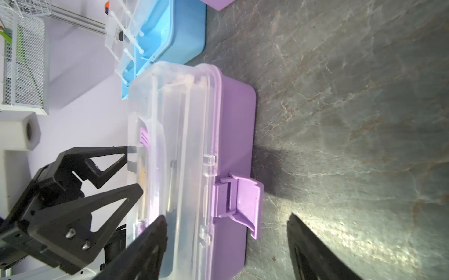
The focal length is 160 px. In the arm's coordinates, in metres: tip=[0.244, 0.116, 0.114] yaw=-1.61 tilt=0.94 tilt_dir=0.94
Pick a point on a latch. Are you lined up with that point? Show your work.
Latch: at (237, 193)
Where the gripper would land if lowered vertically: (302, 189)
Error right in the picture ≈ -0.055 m
Error up in the picture ≈ -0.009 m
Picture right, in the arm's axes = (cos(yaw), sin(yaw)) = (cos(-1.61), sin(-1.61)) = (-0.039, -0.999)
Picture up, in the arm's axes = (-sin(yaw), cos(yaw)) = (0.999, -0.039)
Move = error right × picture right + error up × picture up = -0.055 × (-0.039, -0.999) + (-0.009) × (0.999, -0.039) = (-0.007, 0.055) m
New position = tip + move = (0.244, 0.116) + (-0.007, 0.055) = (0.237, 0.171) m
Distance to move = √((-0.007)² + 0.055²) = 0.055 m
Lined up (within 0.02 m)? 0.055 ≥ 0.02, so no
